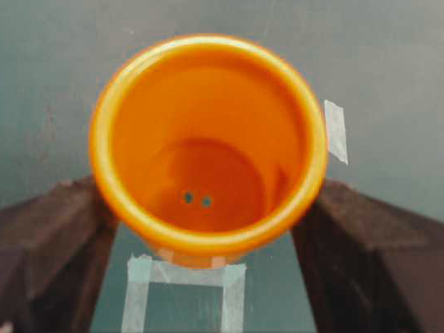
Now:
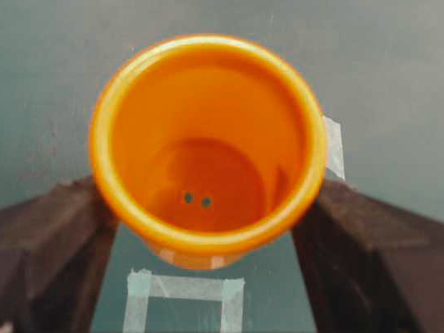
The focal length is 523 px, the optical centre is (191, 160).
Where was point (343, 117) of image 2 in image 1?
[344, 103]
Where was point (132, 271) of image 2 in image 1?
[132, 256]
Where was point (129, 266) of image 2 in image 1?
[129, 252]
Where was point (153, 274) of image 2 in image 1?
[153, 260]
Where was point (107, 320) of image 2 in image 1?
[108, 306]
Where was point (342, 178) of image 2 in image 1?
[345, 163]
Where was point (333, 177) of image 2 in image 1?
[335, 164]
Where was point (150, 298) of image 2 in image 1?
[150, 284]
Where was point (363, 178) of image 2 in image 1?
[365, 163]
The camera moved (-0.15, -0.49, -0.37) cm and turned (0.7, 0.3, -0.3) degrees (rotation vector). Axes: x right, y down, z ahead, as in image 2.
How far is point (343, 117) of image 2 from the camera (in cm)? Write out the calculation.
Same point in image 1: (344, 103)
Lens distortion: small
Corrected for the turn = (344, 103) rotated by (-0.7, -0.3, 0.3) degrees = (341, 110)
Shift in y = 110 - 117 = -7 px, too small to triangulate
Estimated depth: about 33.8 cm
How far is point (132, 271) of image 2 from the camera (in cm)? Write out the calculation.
Same point in image 1: (132, 256)
Lens distortion: small
Corrected for the turn = (132, 256) rotated by (-0.7, -0.3, 0.3) degrees = (129, 262)
Shift in y = 262 - 271 = -9 px, too small to triangulate
Estimated depth: about 30.0 cm
